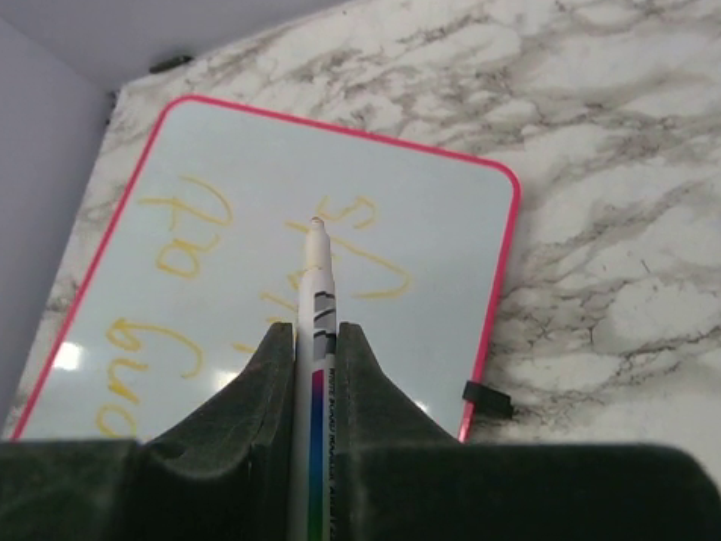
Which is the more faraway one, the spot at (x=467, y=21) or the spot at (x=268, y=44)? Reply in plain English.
Of the spot at (x=467, y=21) and the spot at (x=268, y=44), the one farther from the camera is the spot at (x=268, y=44).

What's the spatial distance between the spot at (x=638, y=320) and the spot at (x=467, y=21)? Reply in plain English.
The direct distance between the spot at (x=638, y=320) and the spot at (x=467, y=21) works out to 33.9cm.

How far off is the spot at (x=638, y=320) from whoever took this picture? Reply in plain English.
The distance between the lens and the spot at (x=638, y=320) is 39.8cm.

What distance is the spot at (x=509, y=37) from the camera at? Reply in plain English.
The camera is separated from the spot at (x=509, y=37) by 54.4cm.

